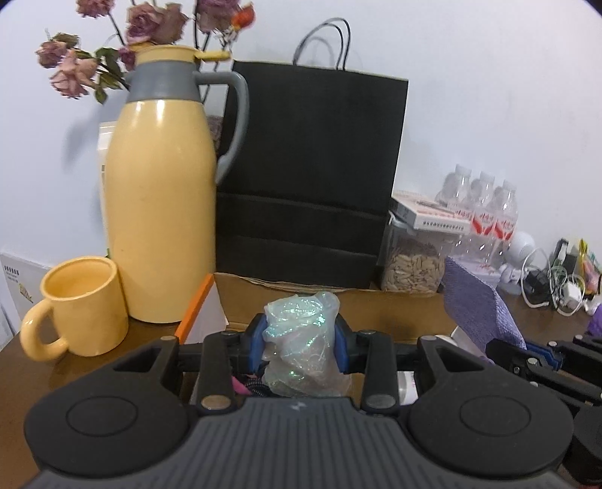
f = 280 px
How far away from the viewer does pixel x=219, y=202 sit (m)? 0.401 m
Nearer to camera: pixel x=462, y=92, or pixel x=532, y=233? pixel x=462, y=92
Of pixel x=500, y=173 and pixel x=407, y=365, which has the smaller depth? pixel x=407, y=365
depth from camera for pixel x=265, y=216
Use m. 0.406 m
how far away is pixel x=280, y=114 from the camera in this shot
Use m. 0.357 m
